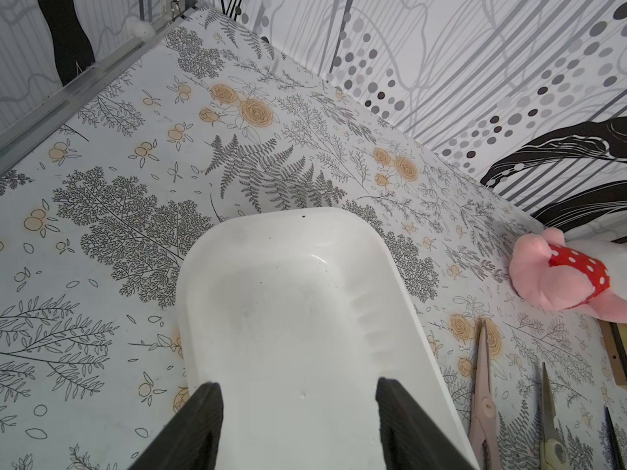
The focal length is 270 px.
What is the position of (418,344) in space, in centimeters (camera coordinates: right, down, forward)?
(7.9, 7.8, 21.5)

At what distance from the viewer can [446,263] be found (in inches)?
13.87

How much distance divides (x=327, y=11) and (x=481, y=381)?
437mm

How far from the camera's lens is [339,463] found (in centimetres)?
20.7

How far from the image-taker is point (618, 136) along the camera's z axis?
1.280 ft

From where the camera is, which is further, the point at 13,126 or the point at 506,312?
the point at 506,312

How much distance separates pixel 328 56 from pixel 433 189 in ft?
0.749

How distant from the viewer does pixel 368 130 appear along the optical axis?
39.4 centimetres

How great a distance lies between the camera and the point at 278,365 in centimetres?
21.6

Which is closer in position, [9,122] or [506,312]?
[9,122]

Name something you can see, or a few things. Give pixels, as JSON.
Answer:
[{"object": "storage box", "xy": [292, 213]}]

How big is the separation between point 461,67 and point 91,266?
1.479 ft

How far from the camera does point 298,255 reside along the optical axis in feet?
0.848

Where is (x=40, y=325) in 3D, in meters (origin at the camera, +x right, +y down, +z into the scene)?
(-0.177, 0.055, 0.165)

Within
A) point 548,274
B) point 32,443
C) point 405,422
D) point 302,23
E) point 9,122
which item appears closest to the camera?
point 405,422

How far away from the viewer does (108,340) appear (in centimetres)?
17.7

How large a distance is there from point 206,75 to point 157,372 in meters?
0.286

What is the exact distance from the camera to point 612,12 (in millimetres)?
304
